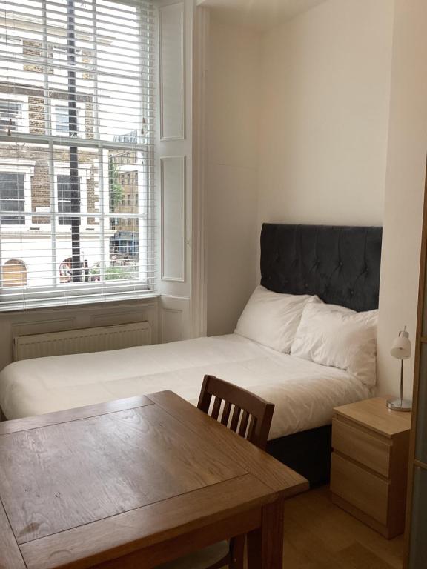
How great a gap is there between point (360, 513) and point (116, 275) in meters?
2.22

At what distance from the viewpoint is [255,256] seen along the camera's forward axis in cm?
408

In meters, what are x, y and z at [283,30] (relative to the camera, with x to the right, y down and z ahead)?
(0.50, -1.82, 3.68)

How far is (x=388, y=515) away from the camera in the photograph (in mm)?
2266

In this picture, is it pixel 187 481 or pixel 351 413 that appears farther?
pixel 351 413

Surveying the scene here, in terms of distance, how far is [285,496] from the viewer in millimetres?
1296

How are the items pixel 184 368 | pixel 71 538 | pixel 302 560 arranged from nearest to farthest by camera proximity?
pixel 71 538 < pixel 302 560 < pixel 184 368

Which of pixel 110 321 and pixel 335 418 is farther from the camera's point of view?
pixel 110 321

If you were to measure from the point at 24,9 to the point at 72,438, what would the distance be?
2824 mm

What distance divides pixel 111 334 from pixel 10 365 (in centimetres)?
81

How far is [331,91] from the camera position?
331 centimetres

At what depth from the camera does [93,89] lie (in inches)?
137

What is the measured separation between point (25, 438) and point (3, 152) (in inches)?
87.1

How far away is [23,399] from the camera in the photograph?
8.08 ft

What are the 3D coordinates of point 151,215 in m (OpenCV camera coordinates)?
(-0.46, -0.51, 3.83)

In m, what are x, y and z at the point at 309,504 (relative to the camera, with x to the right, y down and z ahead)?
(0.48, 1.09, 2.56)

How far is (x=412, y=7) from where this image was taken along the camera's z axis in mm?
2422

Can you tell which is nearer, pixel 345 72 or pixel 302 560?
pixel 302 560

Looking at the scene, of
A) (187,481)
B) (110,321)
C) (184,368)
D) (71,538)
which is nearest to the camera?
(71,538)

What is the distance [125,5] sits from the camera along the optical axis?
3.56 m

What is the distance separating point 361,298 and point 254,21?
2.14 meters

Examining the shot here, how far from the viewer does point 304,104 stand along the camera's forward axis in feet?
11.6

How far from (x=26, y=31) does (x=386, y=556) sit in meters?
3.47
